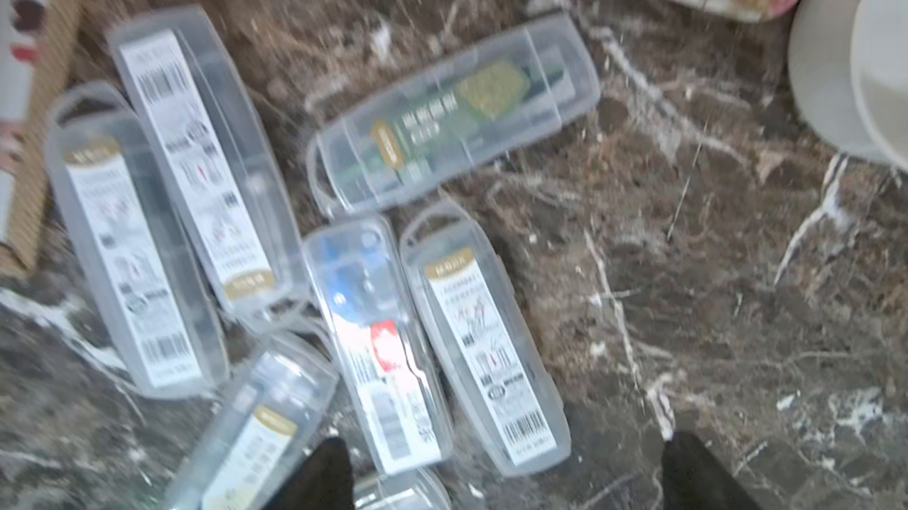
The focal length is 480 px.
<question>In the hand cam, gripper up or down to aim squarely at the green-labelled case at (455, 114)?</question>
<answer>For the fingers to point right at the green-labelled case, the wrist-cam view says move up.</answer>
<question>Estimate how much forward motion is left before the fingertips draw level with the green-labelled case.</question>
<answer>To be level with the green-labelled case, the gripper must still advance 143 millimeters.</answer>
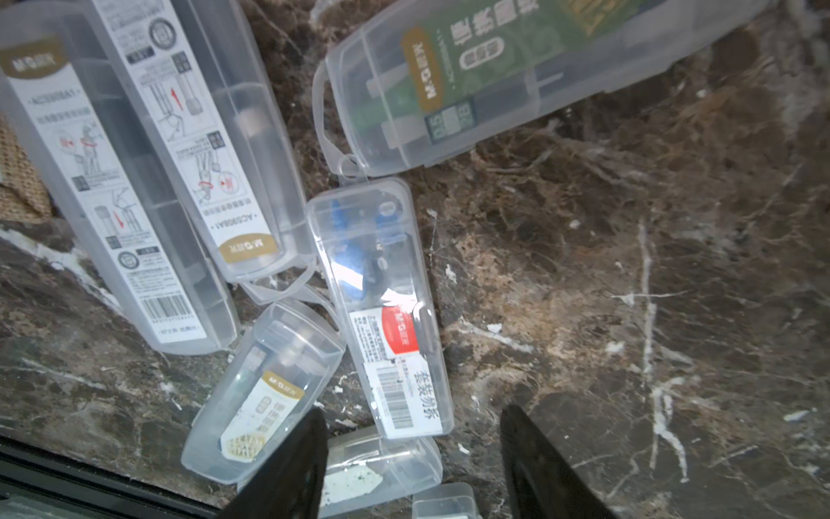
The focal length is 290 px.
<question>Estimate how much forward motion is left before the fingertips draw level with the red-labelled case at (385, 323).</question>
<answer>To be level with the red-labelled case, the gripper must still advance 40 millimeters.</answer>
